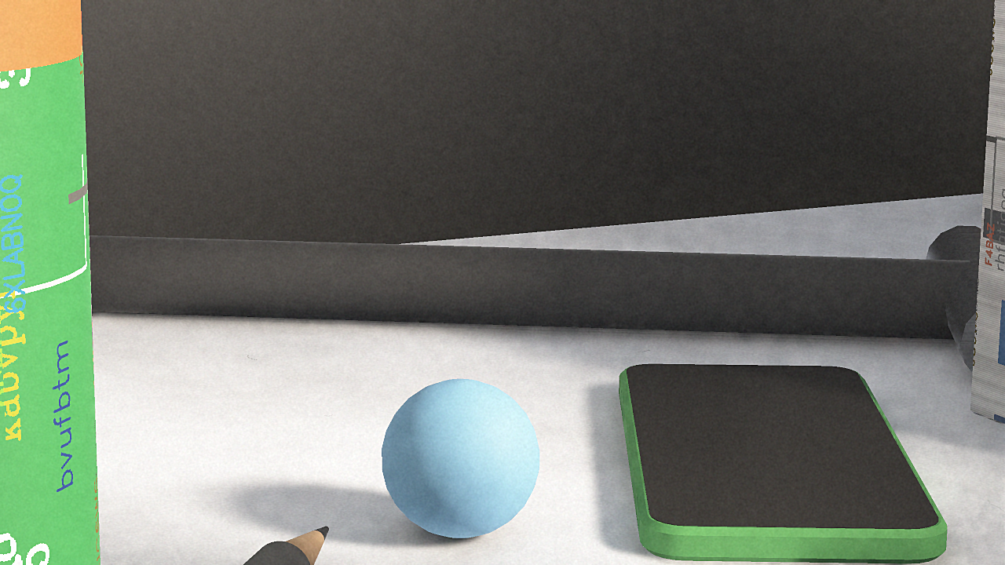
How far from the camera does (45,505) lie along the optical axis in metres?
0.364

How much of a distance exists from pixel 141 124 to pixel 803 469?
425 millimetres

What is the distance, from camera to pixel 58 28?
354 millimetres

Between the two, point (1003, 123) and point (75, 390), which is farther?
point (1003, 123)

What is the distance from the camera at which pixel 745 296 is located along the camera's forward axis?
0.672 metres

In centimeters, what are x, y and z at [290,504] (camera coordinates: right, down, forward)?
(-5.1, 5.4, 51.8)

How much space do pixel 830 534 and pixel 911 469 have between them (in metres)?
0.052

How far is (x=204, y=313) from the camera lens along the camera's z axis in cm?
69.7

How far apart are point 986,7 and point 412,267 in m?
0.461

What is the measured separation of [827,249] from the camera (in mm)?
816

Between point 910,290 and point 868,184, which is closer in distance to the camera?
point 910,290

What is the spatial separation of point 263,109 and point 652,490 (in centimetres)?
42.5

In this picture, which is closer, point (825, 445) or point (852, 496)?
point (852, 496)

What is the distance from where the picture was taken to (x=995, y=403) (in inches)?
23.27

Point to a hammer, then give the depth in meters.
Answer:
(547, 286), 0.678 meters

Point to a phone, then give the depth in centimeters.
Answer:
(771, 467), 52.4 centimeters

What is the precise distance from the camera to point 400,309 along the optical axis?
2.249 feet

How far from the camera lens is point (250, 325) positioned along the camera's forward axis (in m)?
0.693

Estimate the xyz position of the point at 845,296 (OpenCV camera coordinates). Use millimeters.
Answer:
(107, 4, 670)
